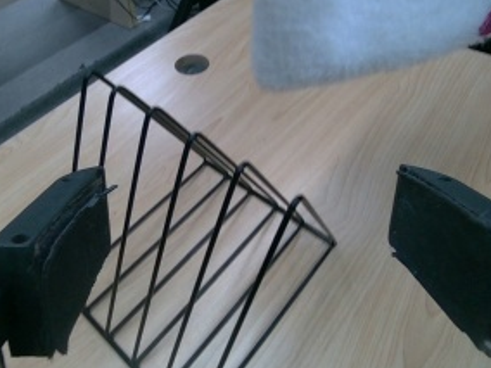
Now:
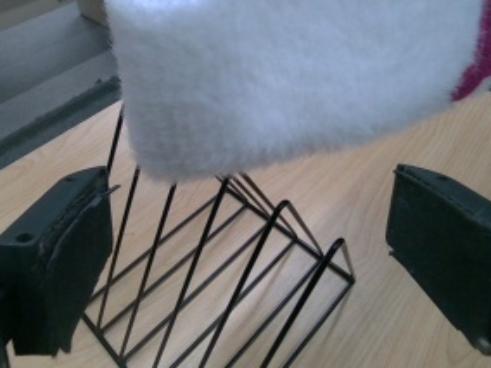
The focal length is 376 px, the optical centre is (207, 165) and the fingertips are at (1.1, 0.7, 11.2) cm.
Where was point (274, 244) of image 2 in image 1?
[255, 213]
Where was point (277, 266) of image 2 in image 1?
[259, 234]
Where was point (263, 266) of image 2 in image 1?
[246, 235]
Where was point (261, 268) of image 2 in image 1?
[244, 237]
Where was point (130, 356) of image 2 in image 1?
[117, 330]
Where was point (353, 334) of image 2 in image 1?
[335, 294]
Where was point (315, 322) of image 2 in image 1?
[298, 284]
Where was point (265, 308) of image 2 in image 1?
[249, 275]
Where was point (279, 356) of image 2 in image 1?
[264, 319]
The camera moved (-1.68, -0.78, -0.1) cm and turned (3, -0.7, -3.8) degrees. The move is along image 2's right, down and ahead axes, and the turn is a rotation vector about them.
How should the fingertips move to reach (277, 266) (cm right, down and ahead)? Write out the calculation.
In image 1: (259, 234)
Lens distortion: small
Without the rotation = (259, 234) rotated by (-3, 0.7, 3.8) degrees = (259, 258)
Disparity in x = 259 - 277 = -18 px
Pixels from centre = 259 - 207 = 52 px
Depth = (focal length × move right - pixels from centre × move ahead) / disparity = (376 × (-1.68) - 52 × (-0.1)) / (-18) = (-631.68 - (-5.2)) / (-18) = -626.48 / (-18) = 34.8 cm
Right of the camera ≈ 6.5 cm
Down from the camera ≈ 9.5 cm
From the fingertips = (right, down, depth) - fingertips = (6.5, 9.5, 34.8) - (1.1, 0.7, 11.2) = (5.4, 8.8, 23.6) cm
Is that point where the fingertips would close? no
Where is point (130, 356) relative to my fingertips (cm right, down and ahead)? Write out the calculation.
In image 1: (117, 330)
Lens distortion: small
Without the rotation = (117, 330) rotated by (-3, 0.7, 3.8) degrees = (108, 347)
Disparity in x = 108 - 130 = -22 px
Pixels from centre = 108 - 207 = -99 px
Depth = (focal length × move right - pixels from centre × move ahead) / disparity = (376 × (-1.68) - (-99) × (-0.1)) / (-22) = (-631.68 - 9.9) / (-22) = -641.58 / (-22) = 29.2 cm
Right of the camera ≈ -6.0 cm
Down from the camera ≈ 15.0 cm
From the fingertips = (right, down, depth) - fingertips = (-6.0, 15.0, 29.2) - (1.1, 0.7, 11.2) = (-7.1, 14.3, 18.0) cm
Is that point where the fingertips would close? no
